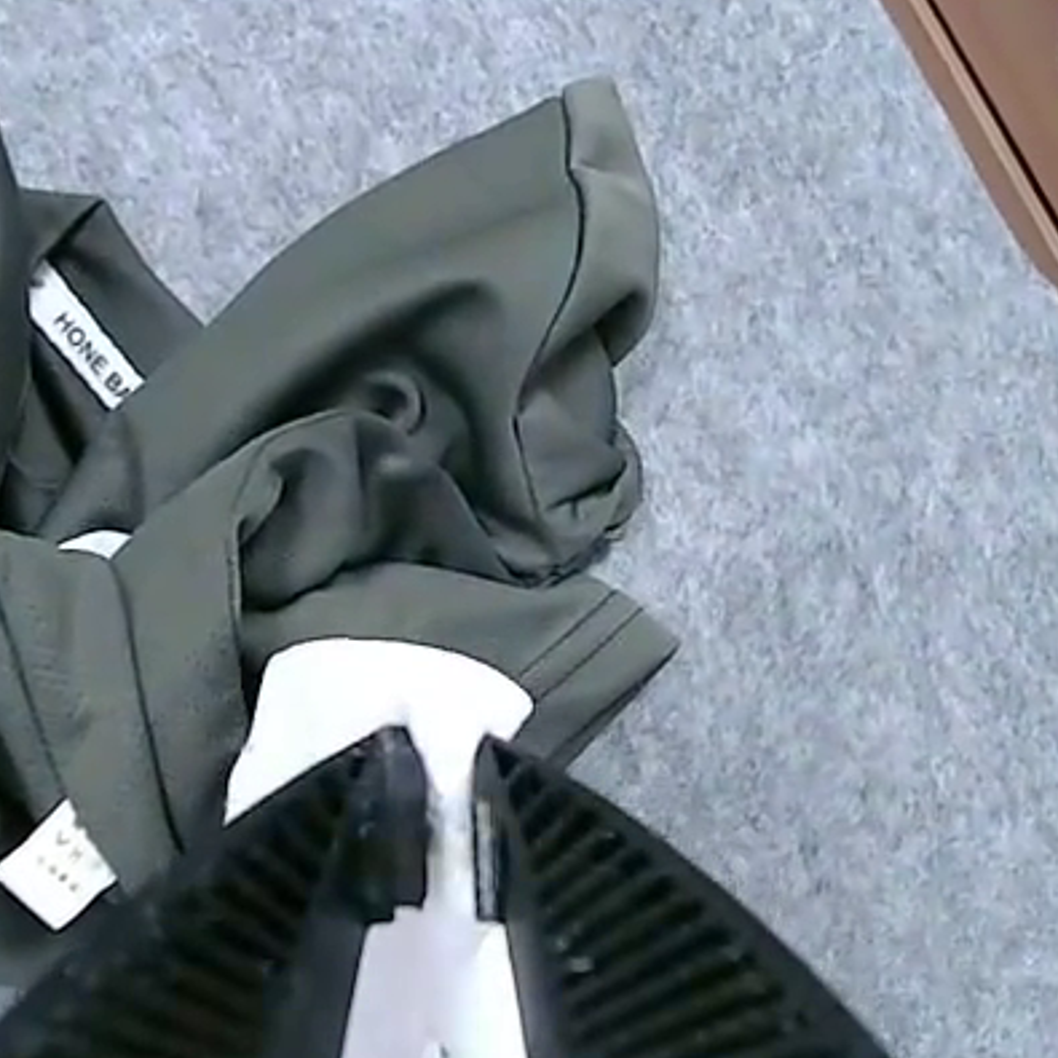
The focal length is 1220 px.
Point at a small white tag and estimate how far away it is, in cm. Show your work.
Position in the image: (57, 874)
Endpoints: (26, 836), (89, 902)
Span in pixels = √((89 − 26)² + (902 − 836)²) = 91 px
Physical span ≈ 1.4 cm
Distance = focal length × physical span ÷ span in pixels = 1220 × 1.4 ÷ 91 = 18.8 cm
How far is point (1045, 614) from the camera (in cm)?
31.2
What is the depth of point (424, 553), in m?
0.237
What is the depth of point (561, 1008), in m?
0.090
